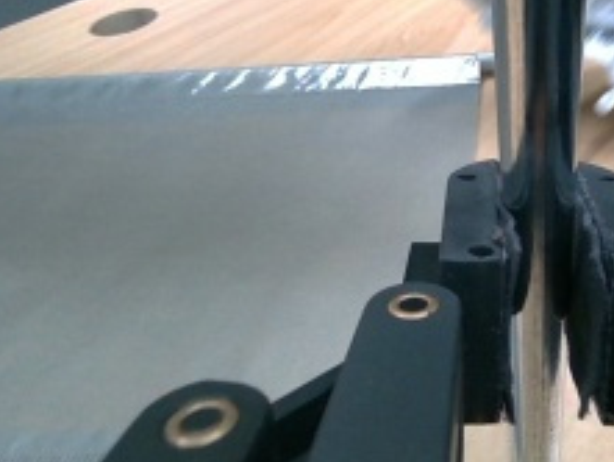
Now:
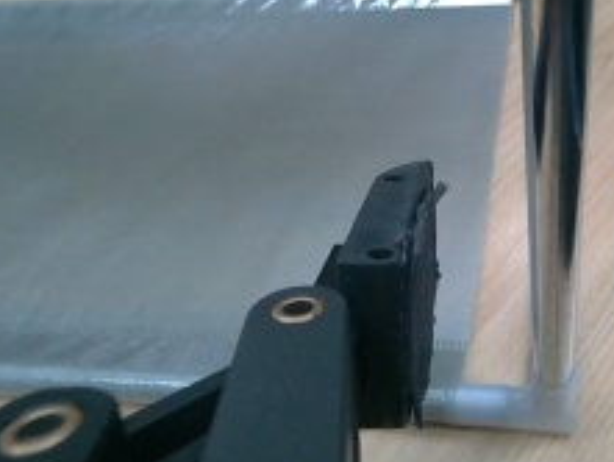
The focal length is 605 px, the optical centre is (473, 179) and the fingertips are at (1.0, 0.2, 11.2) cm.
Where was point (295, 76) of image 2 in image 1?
[260, 164]
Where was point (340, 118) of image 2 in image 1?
[306, 211]
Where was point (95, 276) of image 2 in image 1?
[49, 396]
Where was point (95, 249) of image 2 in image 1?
[49, 363]
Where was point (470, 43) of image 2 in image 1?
[440, 124]
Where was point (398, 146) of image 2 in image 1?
[370, 238]
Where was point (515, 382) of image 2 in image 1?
out of view
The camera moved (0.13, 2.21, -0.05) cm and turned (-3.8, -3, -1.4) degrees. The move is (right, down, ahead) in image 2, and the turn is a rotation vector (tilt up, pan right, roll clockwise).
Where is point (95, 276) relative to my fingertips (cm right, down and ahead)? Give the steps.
Same point in image 1: (49, 396)
Lens distortion: small
Without the rotation = (49, 396) rotated by (3.8, 3, 1.4) degrees = (98, 336)
Parallax in y = 336 - 276 = 60 px
Pixels from centre = 336 - 179 = 157 px
Depth = (focal length * move down - pixels from centre * move ahead) / parallax = (605 * 2.21 - 157 * (-0.05)) / 60 = (1337.05 - (-7.85)) / 60 = 1344.9 / 60 = 22.4 cm
Right of the camera ~ -14.1 cm
Down from the camera ~ 3.7 cm
Offset = (right, down, depth) - fingertips = (-14.1, 3.7, 22.4) - (1.0, 0.2, 11.2) = (-15.1, 3.5, 11.2) cm
Between the fingers? no
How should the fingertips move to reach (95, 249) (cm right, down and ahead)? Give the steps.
Same point in image 1: (49, 363)
Lens distortion: small
Without the rotation = (49, 363) rotated by (3.8, 3, 1.4) degrees = (98, 305)
Parallax in y = 305 - 249 = 56 px
Pixels from centre = 305 - 179 = 126 px
Depth = (focal length * move down - pixels from centre * move ahead) / parallax = (605 * 2.21 - 126 * (-0.05)) / 56 = (1337.05 - (-6.3)) / 56 = 1343.35 / 56 = 24.0 cm
Right of the camera = (x - centre x) * depth / focal length = (95 - 473) * 24.0 / 605 = -15.0 cm
Down from the camera = (y - centre y) * depth / focal length = (249 - 179) * 24.0 / 605 = 2.8 cm
Offset = (right, down, depth) - fingertips = (-15.0, 2.8, 24.0) - (1.0, 0.2, 11.2) = (-16.0, 2.6, 12.8) cm
Between the fingers? no
